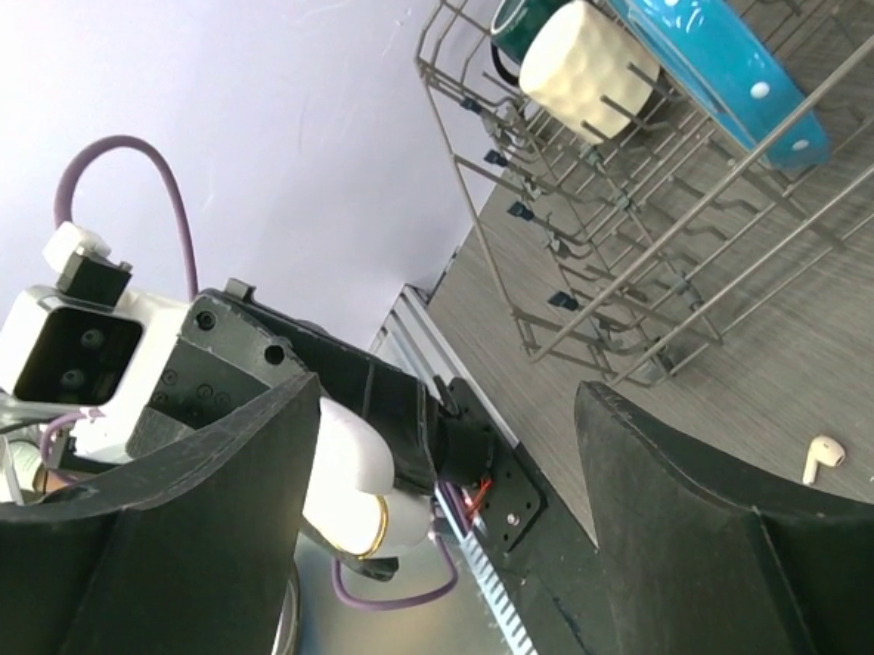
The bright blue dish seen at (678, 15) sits 21.3 centimetres from the gripper's fingertips.
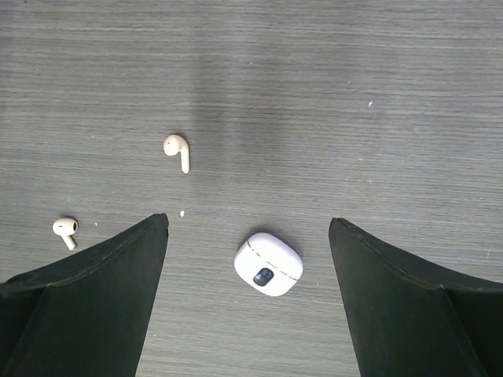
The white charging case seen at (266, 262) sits 10.4 centimetres from the gripper's fingertips.
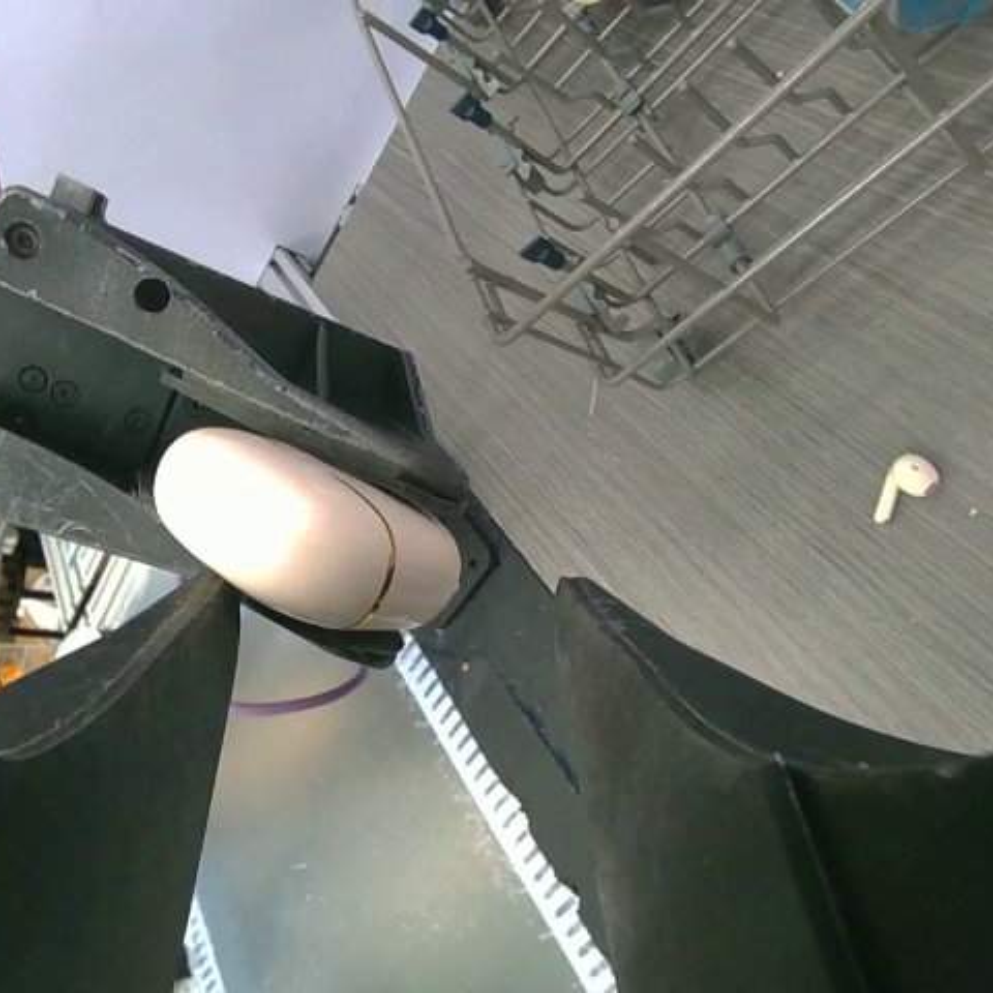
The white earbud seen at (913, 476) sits 27.7 centimetres from the gripper's fingertips.
